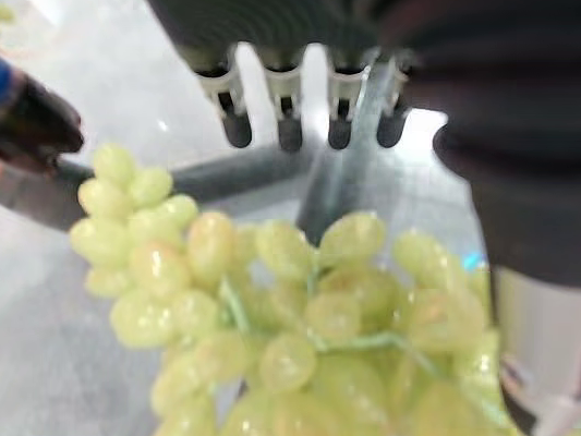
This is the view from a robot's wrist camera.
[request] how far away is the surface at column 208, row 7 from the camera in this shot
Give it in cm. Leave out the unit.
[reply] 7.2
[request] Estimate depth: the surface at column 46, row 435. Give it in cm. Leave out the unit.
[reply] 57.2
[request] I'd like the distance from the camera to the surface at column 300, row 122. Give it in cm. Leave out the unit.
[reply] 15.1
